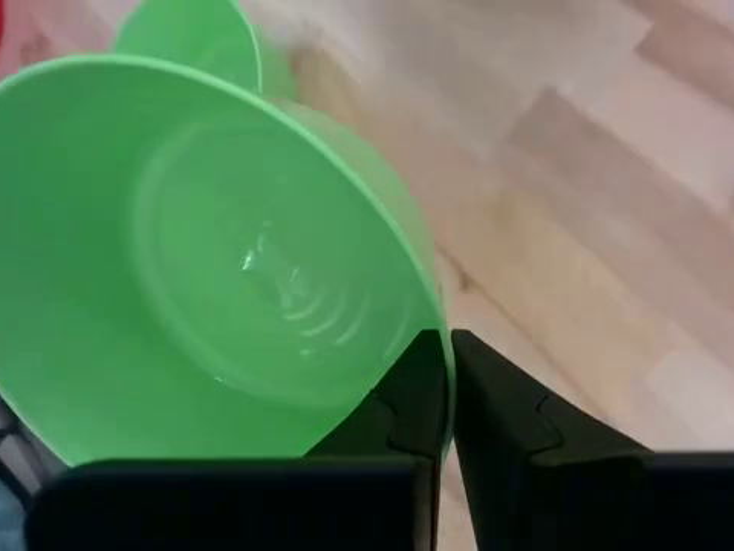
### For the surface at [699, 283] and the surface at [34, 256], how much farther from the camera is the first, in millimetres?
52 mm

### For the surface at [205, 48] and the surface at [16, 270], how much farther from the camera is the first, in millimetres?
166 mm

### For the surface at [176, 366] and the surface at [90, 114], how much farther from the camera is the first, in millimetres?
42 mm

